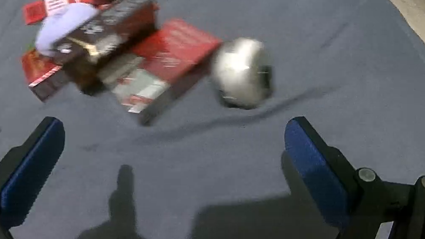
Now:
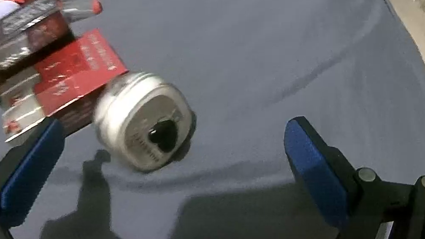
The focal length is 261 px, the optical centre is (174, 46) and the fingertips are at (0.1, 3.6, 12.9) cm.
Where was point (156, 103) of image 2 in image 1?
[260, 54]
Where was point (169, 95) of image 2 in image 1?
[264, 49]
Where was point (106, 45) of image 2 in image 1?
[193, 27]
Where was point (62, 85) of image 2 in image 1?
[170, 60]
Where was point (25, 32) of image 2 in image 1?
[125, 22]
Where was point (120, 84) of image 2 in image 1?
[229, 47]
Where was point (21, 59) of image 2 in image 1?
[118, 47]
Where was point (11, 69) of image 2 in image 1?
[106, 58]
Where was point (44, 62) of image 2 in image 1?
[138, 47]
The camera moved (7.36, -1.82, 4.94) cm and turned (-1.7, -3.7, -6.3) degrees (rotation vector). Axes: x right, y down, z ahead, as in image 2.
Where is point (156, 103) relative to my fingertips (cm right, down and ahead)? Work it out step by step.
Same point in image 1: (260, 54)
Lens distortion: small
With the camera's turn undone = (260, 54) rotated by (1.7, 3.7, 6.3) degrees = (278, 57)
Parallax in x = 278 - 156 = 122 px
Pixels from centre = 278 - 174 = 104 px
Depth = (focal length * move right - pixels from centre * move ahead) / parallax = (261 * 7.36 - 104 * 4.94) / 122 = (1920.96 - 513.76) / 122 = 1407.2 / 122 = 11.5 cm
Right of the camera = (x - centre x) * depth / focal length = (156 - 174) * 11.5 / 261 = -0.8 cm
Down from the camera = (y - centre y) * depth / focal length = (103 - 46) * 11.5 / 261 = 2.5 cm
Offset = (right, down, depth) - fingertips = (-0.8, 2.5, 11.5) - (0.1, 3.6, 12.9) = (-0.9, -1.1, -1.4) cm
Between the fingers? maybe
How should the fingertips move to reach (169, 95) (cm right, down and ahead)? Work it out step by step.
Same point in image 1: (264, 49)
Lens distortion: small
With the camera's turn undone = (264, 49) rotated by (1.7, 3.7, 6.3) degrees = (283, 52)
Parallax in x = 283 - 169 = 114 px
Pixels from centre = 283 - 174 = 109 px
Depth = (focal length * move right - pixels from centre * move ahead) / parallax = (261 * 7.36 - 109 * 4.94) / 114 = (1920.96 - 538.46) / 114 = 1382.5 / 114 = 12.1 cm
Right of the camera = (x - centre x) * depth / focal length = (169 - 174) * 12.1 / 261 = -0.2 cm
Down from the camera = (y - centre y) * depth / focal length = (95 - 46) * 12.1 / 261 = 2.3 cm
Offset = (right, down, depth) - fingertips = (-0.2, 2.3, 12.1) - (0.1, 3.6, 12.9) = (-0.3, -1.3, -0.8) cm
Between the fingers? maybe
